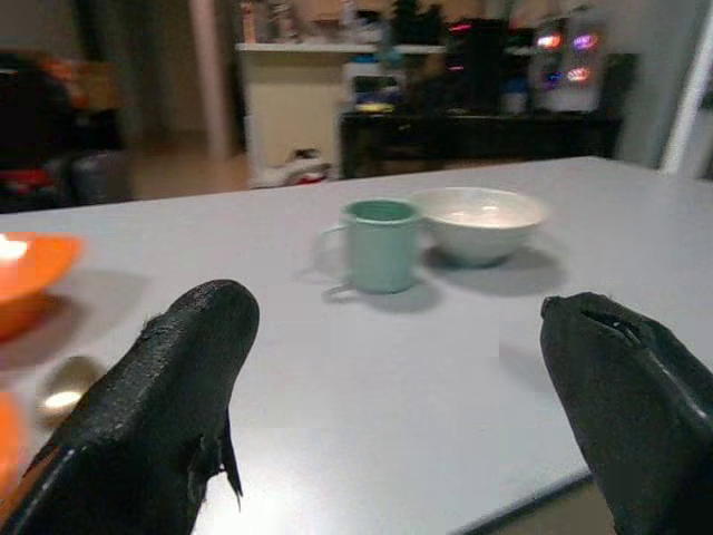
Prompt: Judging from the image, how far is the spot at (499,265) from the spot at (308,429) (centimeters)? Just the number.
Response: 31.9

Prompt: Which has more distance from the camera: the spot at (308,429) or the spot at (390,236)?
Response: spot at (390,236)

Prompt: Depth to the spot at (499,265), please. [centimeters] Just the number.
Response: 52.3

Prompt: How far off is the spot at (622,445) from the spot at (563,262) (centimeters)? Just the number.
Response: 50.0

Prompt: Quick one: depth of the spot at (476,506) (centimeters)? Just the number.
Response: 24.3

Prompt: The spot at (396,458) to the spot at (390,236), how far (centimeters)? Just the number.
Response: 20.7

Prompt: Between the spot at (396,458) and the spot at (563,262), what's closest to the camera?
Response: spot at (396,458)

